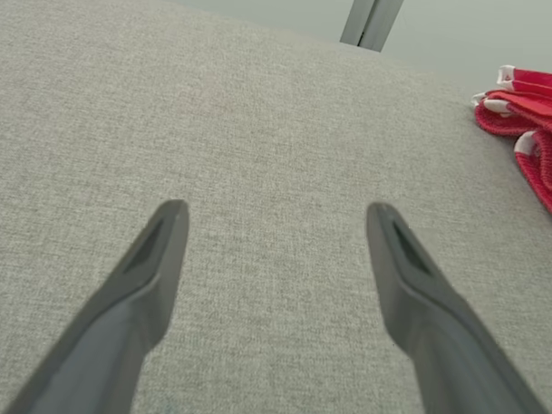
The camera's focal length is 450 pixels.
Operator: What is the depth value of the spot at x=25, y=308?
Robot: Maybe 16.0 centimetres.
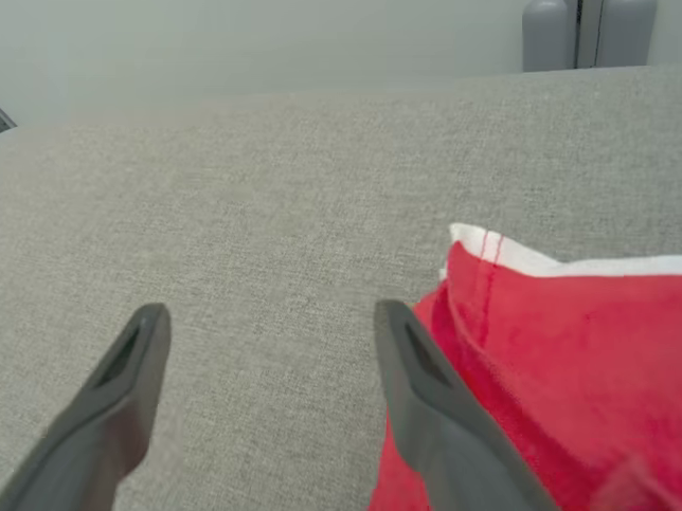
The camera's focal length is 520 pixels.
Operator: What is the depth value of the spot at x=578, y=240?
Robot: Maybe 21.2 centimetres.
